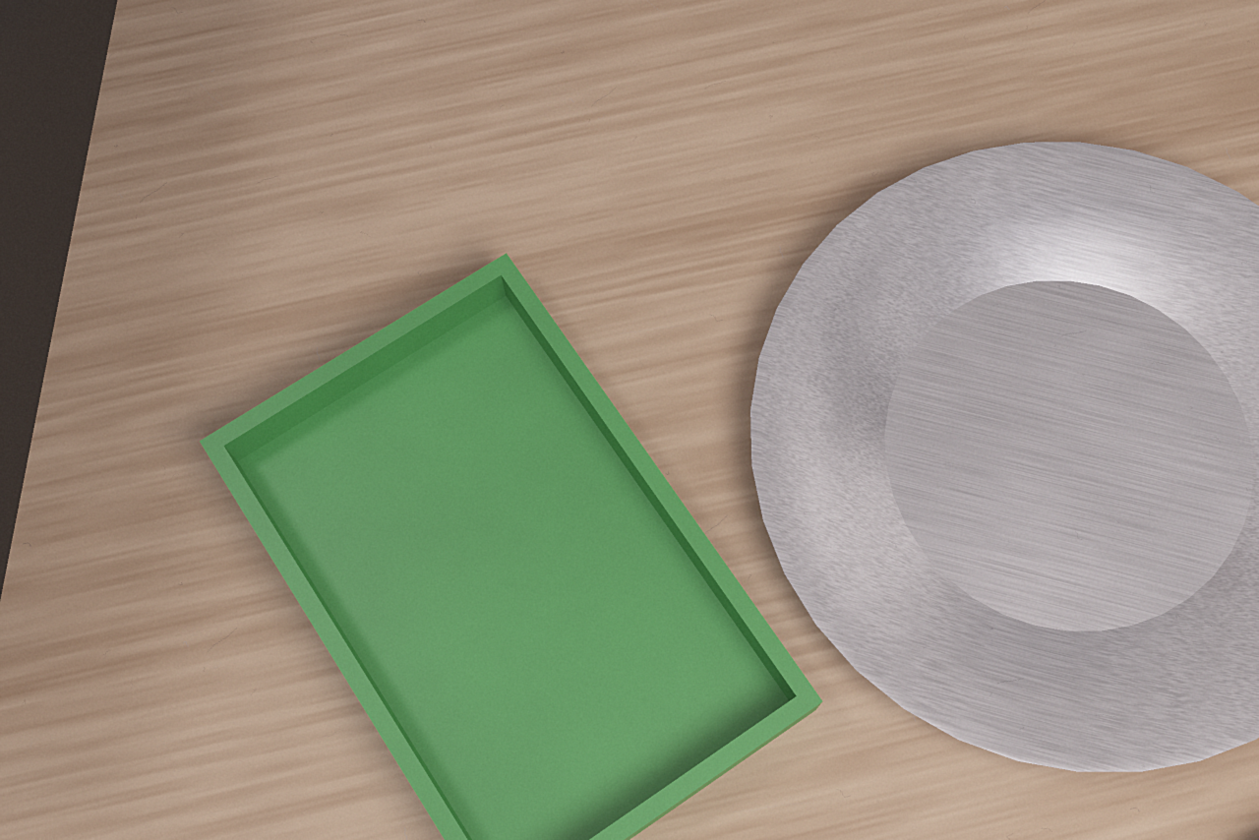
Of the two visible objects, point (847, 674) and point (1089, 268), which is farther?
point (1089, 268)

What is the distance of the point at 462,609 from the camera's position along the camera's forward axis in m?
0.499

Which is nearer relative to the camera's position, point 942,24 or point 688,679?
point 688,679

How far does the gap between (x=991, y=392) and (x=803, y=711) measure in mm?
127

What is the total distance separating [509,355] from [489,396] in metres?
0.016

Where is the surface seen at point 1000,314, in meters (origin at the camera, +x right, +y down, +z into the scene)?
(0.125, -0.036, 0.527)

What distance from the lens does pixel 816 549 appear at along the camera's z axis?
0.492 m

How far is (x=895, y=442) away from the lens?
51.4 cm

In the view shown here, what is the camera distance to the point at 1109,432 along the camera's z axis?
514 millimetres

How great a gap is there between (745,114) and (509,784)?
24.5 cm

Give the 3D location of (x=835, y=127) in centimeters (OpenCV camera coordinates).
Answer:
(7.3, -10.3, 55.3)

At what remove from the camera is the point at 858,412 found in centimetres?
51.3

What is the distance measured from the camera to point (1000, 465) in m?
0.511

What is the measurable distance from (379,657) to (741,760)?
11.8cm

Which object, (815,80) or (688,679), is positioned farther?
(815,80)

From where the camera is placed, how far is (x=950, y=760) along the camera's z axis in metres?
0.486

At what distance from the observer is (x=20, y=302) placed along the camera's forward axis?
50.5cm
